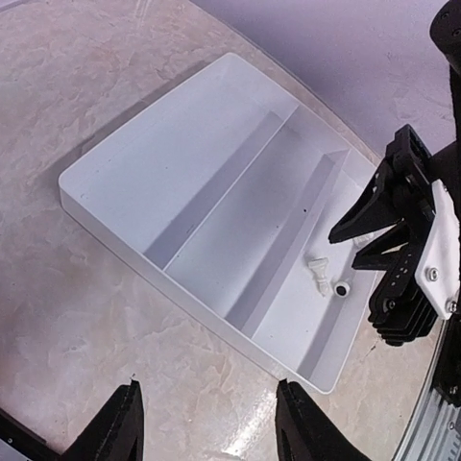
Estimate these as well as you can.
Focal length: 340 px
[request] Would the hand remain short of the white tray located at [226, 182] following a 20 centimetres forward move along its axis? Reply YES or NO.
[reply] YES
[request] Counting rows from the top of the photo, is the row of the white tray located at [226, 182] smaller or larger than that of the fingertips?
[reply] smaller
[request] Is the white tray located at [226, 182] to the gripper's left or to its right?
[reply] right
